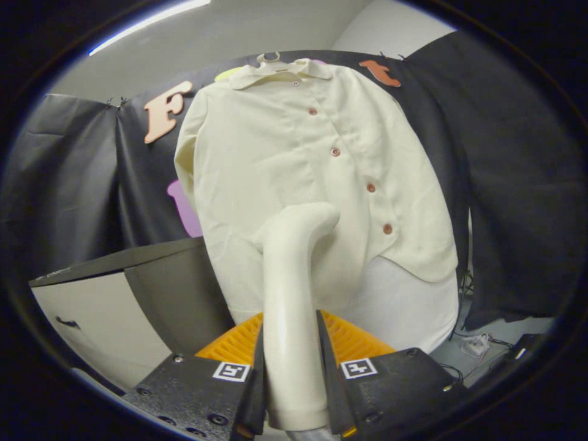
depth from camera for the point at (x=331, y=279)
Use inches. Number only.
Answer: 10.2
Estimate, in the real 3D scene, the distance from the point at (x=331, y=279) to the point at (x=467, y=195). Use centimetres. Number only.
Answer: 87.7
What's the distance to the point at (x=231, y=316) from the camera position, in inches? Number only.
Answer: 9.9
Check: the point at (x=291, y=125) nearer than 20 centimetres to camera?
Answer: No.
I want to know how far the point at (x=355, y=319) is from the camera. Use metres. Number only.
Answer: 0.252
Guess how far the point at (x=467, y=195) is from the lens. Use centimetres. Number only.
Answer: 65.6
